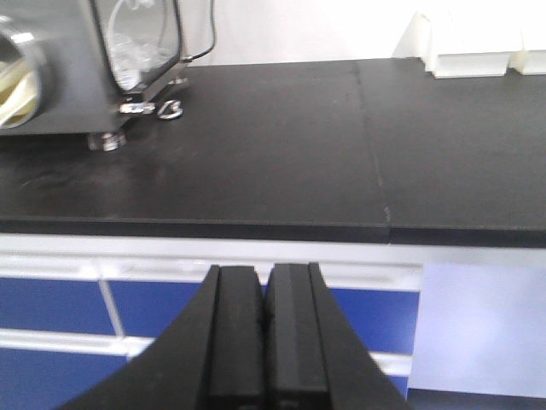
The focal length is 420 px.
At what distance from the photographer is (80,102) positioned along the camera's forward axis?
0.612m

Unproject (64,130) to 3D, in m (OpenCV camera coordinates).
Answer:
(-0.297, -0.084, 0.634)

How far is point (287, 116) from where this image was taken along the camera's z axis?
2.377 feet

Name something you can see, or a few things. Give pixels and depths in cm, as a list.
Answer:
- blue drawer fronts [51, 302]: 59.2 cm

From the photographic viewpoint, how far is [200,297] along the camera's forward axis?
103 millimetres

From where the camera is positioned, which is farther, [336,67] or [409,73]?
[336,67]

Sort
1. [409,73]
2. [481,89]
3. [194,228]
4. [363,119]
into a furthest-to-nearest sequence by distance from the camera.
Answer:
1. [409,73]
2. [481,89]
3. [363,119]
4. [194,228]

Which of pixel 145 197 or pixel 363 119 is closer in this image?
pixel 145 197

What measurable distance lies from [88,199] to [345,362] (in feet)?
1.654

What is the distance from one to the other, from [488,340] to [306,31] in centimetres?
84.0

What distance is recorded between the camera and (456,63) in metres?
0.835

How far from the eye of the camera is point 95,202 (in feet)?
1.697

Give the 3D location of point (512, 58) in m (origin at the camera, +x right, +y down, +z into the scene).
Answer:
(0.500, -0.257, 0.852)

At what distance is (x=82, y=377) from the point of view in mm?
670

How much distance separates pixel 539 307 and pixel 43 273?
0.967 meters

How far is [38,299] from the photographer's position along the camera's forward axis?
0.591 metres

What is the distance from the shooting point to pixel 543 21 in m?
0.812

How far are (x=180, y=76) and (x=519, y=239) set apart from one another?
2.579 ft
